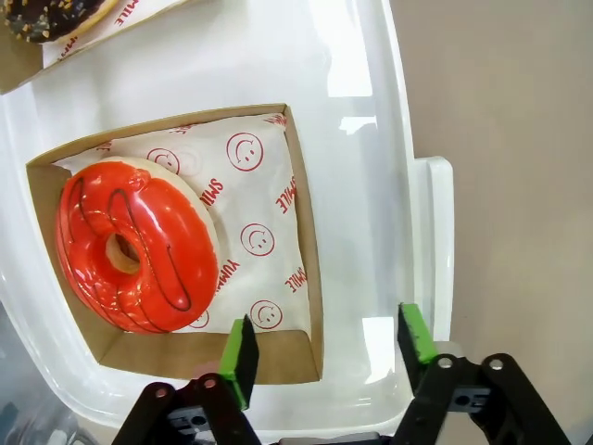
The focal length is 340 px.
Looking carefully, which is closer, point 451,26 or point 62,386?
point 451,26

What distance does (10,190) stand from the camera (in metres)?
0.171

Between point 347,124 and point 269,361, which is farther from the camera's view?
point 269,361

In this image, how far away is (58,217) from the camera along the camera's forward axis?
138 millimetres

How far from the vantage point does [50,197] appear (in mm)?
145

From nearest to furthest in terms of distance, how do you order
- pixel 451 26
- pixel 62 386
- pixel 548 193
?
pixel 451 26 → pixel 548 193 → pixel 62 386

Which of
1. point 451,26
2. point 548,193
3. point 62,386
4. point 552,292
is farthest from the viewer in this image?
point 62,386

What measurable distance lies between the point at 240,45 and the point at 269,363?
158mm

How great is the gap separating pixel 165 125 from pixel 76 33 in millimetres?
69

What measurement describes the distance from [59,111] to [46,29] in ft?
0.178

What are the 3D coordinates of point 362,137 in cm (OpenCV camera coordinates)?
(3.0, -4.0, 14.4)

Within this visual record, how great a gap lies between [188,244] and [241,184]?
0.130ft

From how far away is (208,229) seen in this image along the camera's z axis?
5.72 inches

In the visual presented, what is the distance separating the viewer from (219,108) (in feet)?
0.478

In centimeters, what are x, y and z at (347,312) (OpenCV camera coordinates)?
(2.8, 4.6, 17.7)

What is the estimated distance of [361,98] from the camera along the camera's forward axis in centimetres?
13.8

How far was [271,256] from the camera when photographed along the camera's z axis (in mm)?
169

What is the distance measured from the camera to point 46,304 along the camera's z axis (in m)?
0.199

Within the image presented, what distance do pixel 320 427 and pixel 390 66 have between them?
8.26 inches

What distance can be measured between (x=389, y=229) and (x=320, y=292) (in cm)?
4.6

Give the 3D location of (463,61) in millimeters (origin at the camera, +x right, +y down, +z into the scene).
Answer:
(81, -80, 134)

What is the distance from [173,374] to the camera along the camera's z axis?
0.549 ft

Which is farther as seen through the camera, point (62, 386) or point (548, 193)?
point (62, 386)
